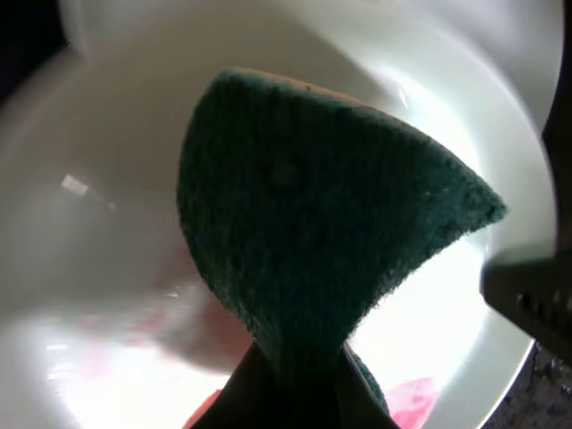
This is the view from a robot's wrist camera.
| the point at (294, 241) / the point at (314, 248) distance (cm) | 0.4 |
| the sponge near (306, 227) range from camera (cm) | 7.5 |
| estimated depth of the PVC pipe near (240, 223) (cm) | no PVC pipe visible |
